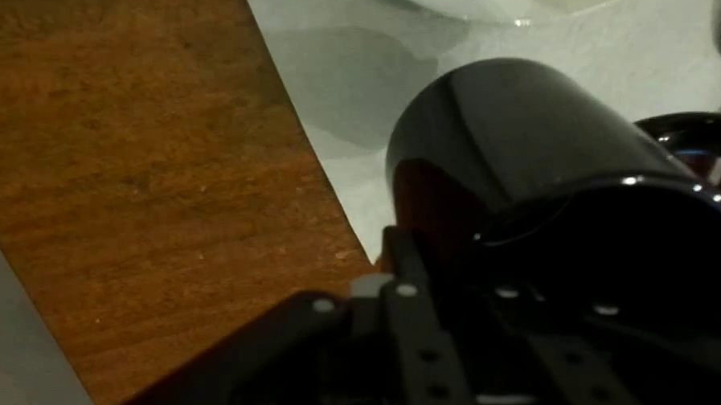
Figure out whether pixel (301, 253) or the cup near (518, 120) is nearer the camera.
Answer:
the cup near (518, 120)
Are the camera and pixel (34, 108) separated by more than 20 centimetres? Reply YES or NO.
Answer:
YES
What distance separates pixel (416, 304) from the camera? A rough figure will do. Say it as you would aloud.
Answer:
twelve centimetres
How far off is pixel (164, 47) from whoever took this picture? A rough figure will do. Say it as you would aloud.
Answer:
twenty-five centimetres
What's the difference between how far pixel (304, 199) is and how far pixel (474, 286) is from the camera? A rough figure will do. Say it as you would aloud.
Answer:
eighteen centimetres
